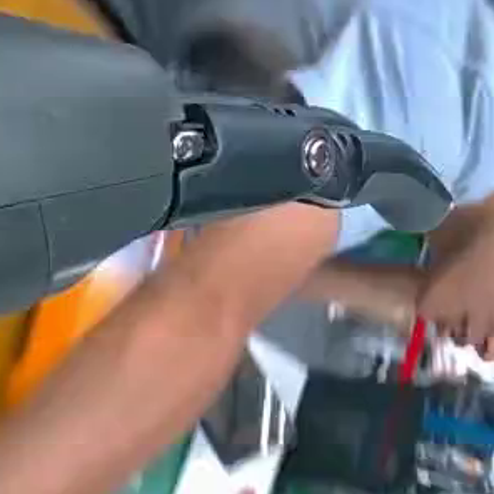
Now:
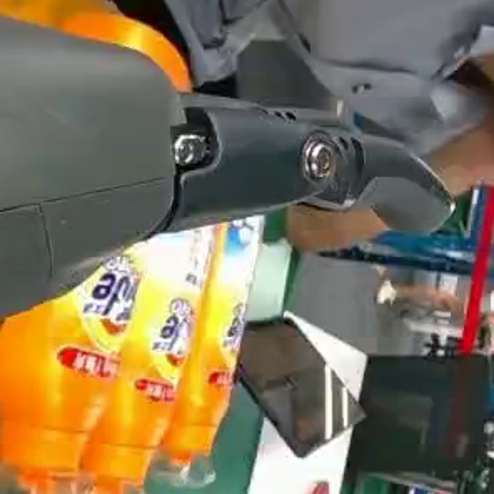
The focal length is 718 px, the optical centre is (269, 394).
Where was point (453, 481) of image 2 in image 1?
out of view
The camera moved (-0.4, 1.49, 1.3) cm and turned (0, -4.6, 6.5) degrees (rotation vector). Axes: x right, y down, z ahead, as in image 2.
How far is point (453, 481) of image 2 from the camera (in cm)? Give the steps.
Same point in image 1: out of view, so can't triangulate
Depth by eye ≈ 190.7 cm
